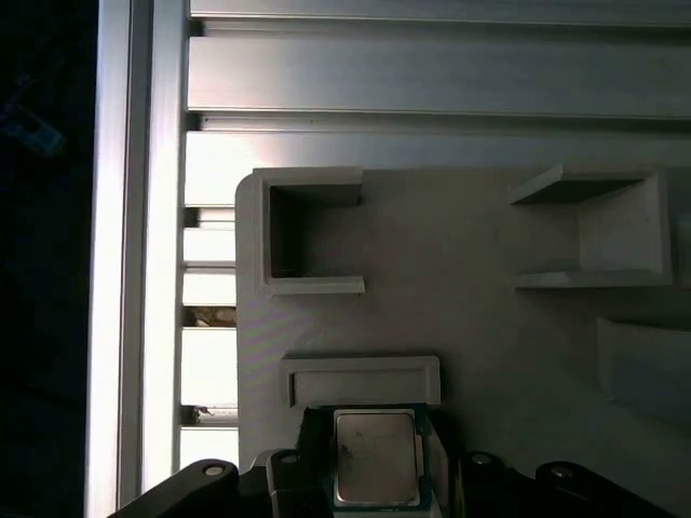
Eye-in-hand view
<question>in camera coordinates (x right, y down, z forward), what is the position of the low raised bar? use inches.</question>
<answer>(0.2, 1.7, 6.2)</answer>
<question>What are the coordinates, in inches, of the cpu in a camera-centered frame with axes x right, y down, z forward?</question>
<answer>(0.4, 2.7, 6.0)</answer>
